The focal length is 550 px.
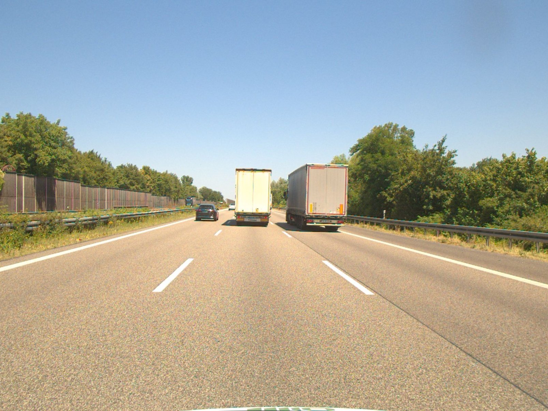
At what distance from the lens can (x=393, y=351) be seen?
19.1 feet

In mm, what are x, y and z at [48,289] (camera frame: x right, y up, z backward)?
(-4034, -1428, -9797)

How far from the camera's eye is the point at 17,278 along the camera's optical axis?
1090 cm

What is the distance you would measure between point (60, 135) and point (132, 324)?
75611mm

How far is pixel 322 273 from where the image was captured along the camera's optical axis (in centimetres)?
1247

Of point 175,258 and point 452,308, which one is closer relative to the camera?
point 452,308

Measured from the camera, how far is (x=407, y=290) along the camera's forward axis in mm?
10131

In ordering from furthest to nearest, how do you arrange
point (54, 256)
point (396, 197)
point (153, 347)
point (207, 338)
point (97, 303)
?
point (396, 197) → point (54, 256) → point (97, 303) → point (207, 338) → point (153, 347)

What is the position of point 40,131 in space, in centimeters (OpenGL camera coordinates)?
(-3186, 959, -7461)

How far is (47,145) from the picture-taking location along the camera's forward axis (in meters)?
76.2

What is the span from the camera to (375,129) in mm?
52718

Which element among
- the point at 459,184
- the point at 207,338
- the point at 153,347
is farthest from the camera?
the point at 459,184

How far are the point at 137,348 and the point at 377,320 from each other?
3.25 metres

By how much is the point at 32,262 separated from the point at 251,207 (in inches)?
993

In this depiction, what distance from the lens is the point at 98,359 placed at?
5.48 metres

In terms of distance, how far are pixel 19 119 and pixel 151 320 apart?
73.5 m

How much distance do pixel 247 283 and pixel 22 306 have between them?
4.21 metres

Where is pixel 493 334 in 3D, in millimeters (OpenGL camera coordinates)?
(2650, -1485, -6757)

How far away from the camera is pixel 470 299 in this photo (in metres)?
9.23

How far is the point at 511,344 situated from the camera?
6299mm

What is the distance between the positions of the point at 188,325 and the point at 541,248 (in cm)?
1597

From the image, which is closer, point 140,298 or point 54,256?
point 140,298

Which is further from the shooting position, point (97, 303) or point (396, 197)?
point (396, 197)
